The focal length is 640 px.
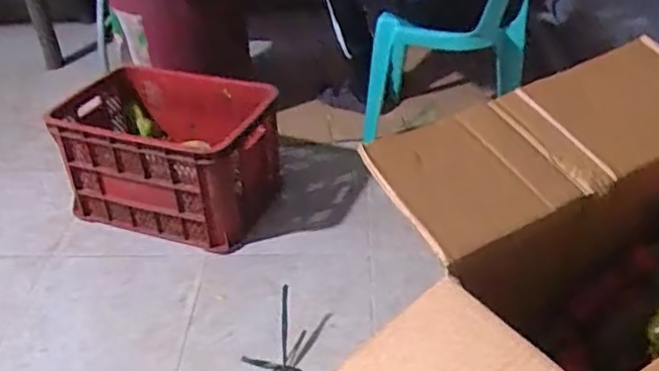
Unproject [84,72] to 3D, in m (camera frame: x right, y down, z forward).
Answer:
(-0.992, -0.458, 2.580)

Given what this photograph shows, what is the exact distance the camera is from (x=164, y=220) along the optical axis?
5.246ft

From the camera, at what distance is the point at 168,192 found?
1.533 m

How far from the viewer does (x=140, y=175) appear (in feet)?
5.026

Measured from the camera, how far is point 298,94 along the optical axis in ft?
8.818

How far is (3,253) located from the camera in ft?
5.212

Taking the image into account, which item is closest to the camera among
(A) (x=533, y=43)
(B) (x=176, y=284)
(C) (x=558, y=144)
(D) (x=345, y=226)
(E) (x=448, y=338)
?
(E) (x=448, y=338)

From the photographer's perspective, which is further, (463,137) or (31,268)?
(31,268)

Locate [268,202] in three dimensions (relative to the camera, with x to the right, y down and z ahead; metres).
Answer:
(-0.162, 0.044, 1.694)

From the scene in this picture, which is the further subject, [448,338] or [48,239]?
[48,239]

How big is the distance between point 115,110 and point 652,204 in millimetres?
1494

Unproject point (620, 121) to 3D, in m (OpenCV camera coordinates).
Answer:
(0.339, -0.075, 0.744)

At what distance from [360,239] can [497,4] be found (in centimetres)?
66.7

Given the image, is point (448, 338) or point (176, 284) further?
point (176, 284)

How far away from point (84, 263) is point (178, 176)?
1.128ft

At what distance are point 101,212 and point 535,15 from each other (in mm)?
1638

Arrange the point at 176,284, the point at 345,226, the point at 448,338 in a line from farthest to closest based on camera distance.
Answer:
the point at 345,226, the point at 176,284, the point at 448,338

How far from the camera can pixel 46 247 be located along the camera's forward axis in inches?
63.44

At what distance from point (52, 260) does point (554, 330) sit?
4.168 ft

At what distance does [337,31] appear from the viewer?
2208 mm

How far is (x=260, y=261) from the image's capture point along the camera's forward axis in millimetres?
1601

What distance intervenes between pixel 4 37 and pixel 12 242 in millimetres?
1304

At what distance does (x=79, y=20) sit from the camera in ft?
8.717
